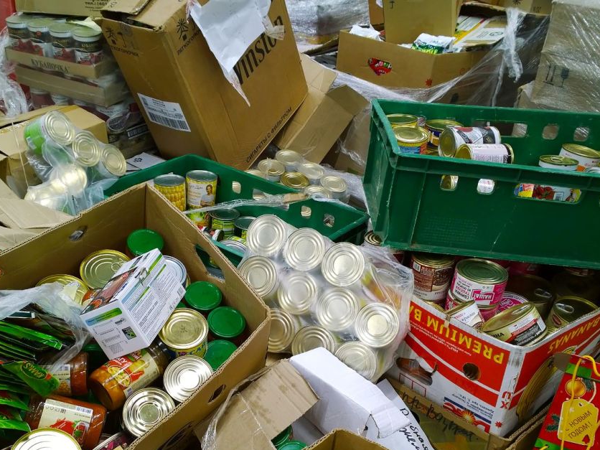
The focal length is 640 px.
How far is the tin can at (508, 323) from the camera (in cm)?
163.3
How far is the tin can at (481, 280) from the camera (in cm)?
172.1
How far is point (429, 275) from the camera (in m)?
1.813
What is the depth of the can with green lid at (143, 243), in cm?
183.7
